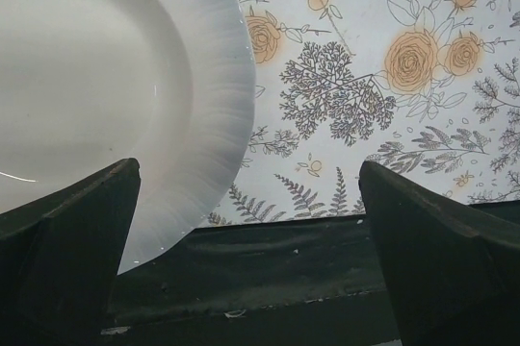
Does the white plate at (102, 49) lie on the left-hand or right-hand side of the gripper?
=> left
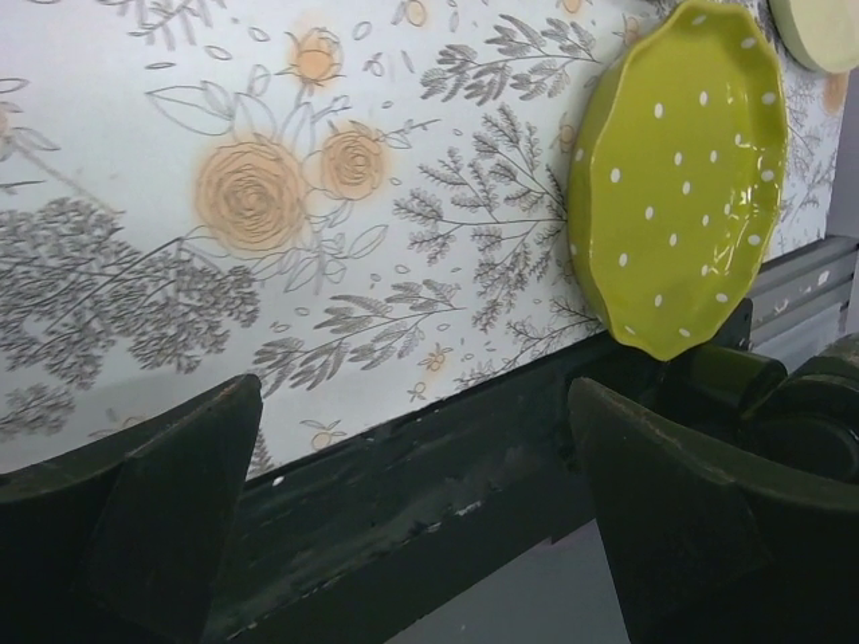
Does the green white-dotted plate at (678, 157) lie on the left-hand or right-hand side of the gripper?
=> right
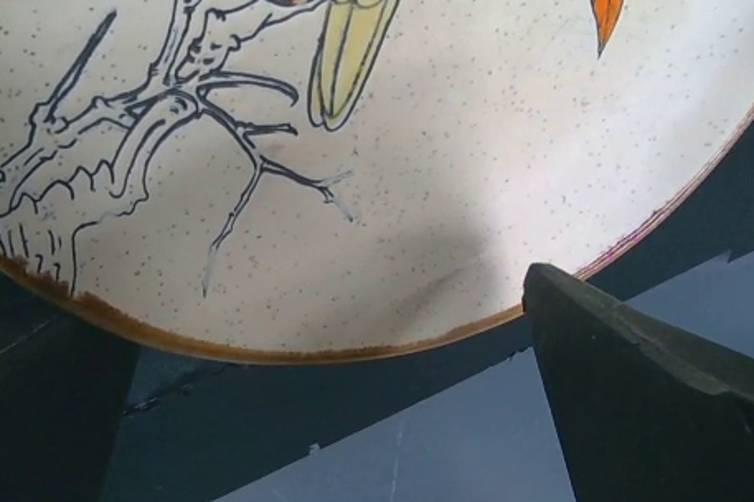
Does the tan bird plate at (263, 78) lie on the left-hand or right-hand side of the gripper?
=> left
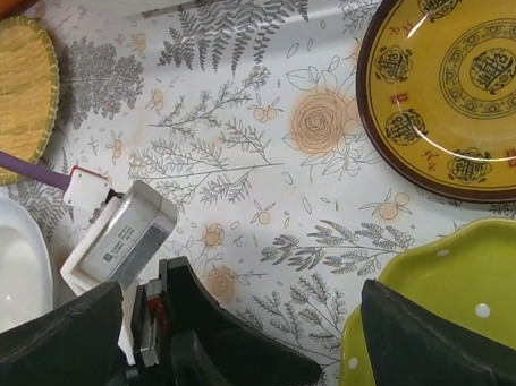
Does the white plate at (1, 263) lie on the left-hand or right-hand side of the gripper?
=> left
